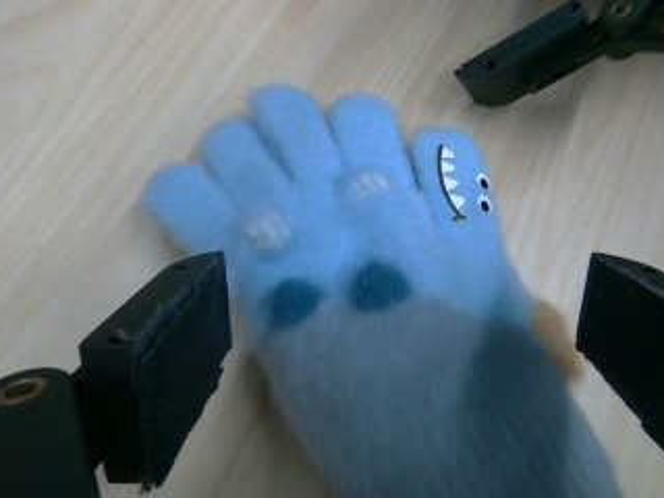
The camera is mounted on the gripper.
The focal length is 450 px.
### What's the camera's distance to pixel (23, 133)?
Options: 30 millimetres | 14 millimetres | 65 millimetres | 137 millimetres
137 millimetres

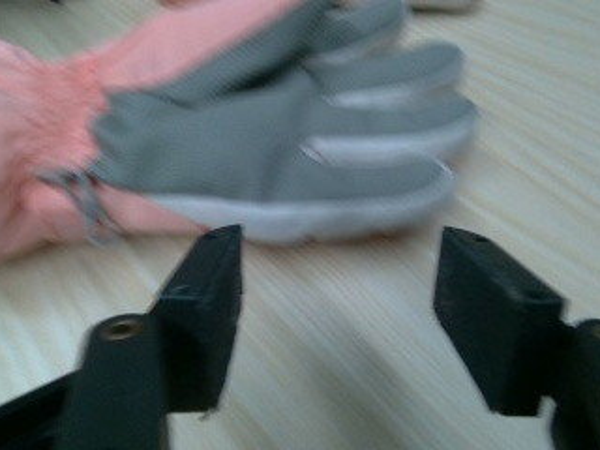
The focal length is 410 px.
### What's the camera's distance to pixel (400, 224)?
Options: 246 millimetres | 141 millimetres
141 millimetres

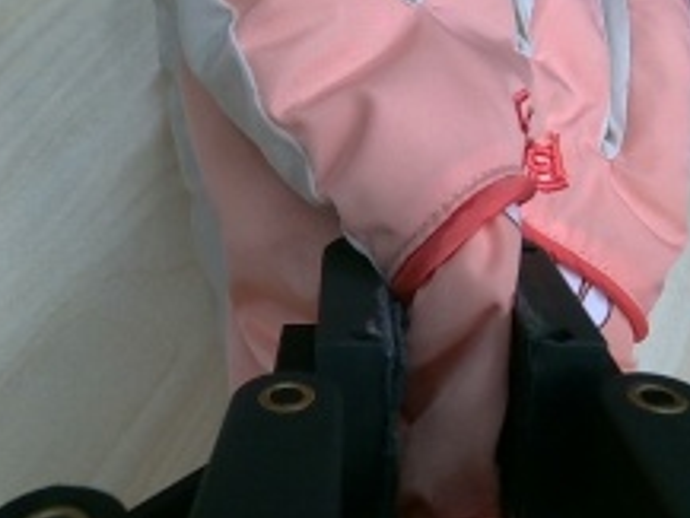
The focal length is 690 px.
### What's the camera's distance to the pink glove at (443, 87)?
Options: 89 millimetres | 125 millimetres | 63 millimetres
89 millimetres

